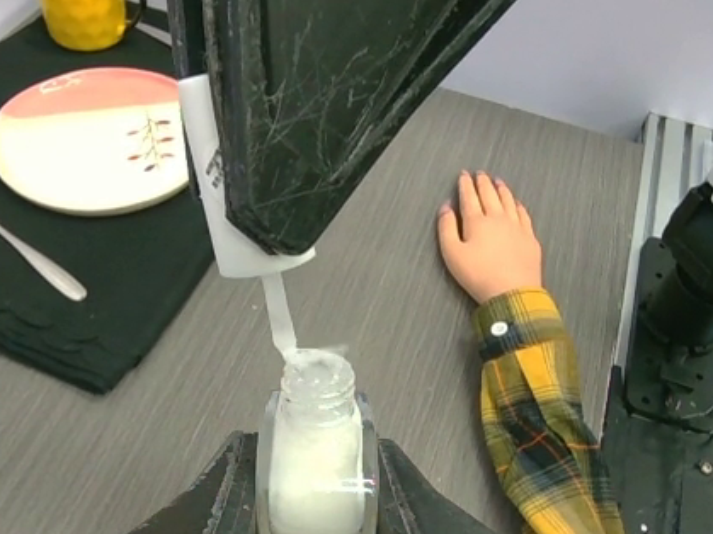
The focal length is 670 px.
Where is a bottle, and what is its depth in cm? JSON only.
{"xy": [319, 439], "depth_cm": 11.2}
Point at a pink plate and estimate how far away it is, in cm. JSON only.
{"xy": [87, 143], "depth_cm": 62.2}
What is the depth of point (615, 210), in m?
0.646
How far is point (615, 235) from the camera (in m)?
0.626
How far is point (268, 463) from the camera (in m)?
0.113
